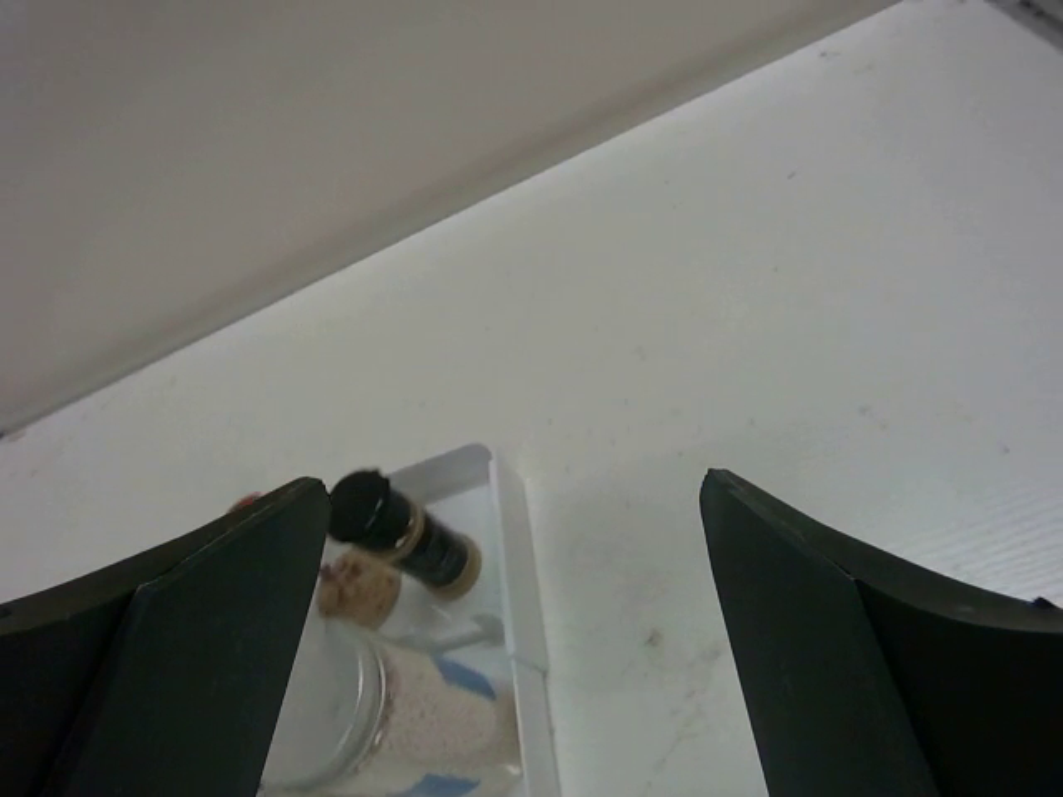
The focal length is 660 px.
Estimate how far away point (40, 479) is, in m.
0.676
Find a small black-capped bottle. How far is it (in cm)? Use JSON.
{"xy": [374, 518], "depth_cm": 32.5}
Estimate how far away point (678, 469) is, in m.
0.389
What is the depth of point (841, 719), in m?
0.080
